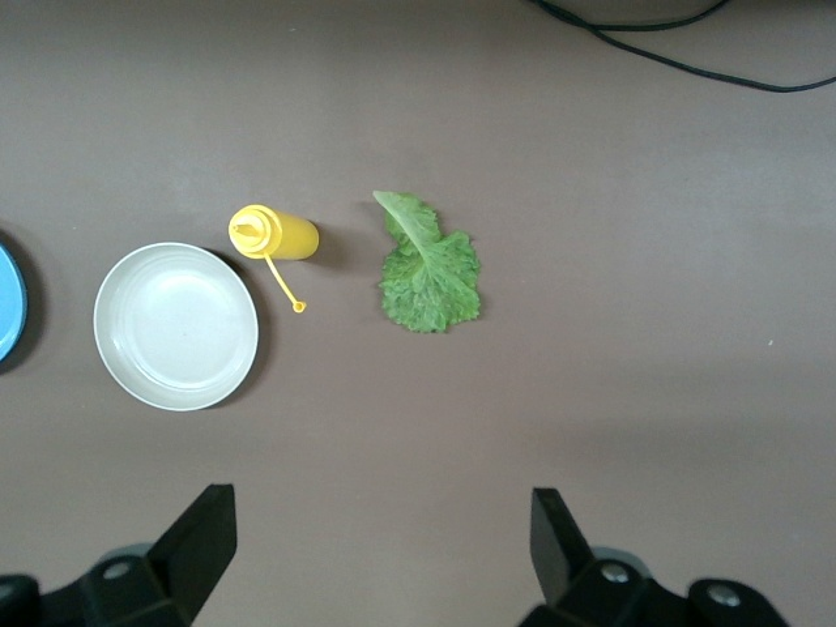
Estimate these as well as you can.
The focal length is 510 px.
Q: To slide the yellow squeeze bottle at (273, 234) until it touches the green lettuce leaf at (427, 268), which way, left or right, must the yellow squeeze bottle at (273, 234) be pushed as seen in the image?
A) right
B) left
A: A) right
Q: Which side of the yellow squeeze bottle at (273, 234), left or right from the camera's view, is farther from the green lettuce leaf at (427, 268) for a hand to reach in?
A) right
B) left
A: B) left
